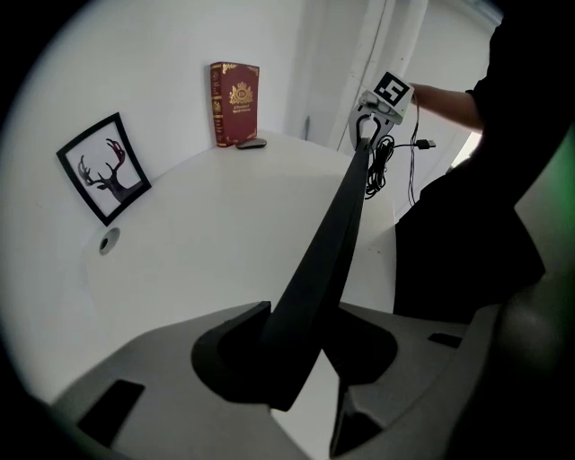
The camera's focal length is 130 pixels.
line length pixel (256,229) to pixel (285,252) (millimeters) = 62
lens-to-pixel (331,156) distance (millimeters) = 449
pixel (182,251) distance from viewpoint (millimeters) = 178
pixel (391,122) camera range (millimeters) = 216
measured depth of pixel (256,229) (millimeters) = 221
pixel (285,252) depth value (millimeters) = 204
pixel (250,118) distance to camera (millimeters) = 406
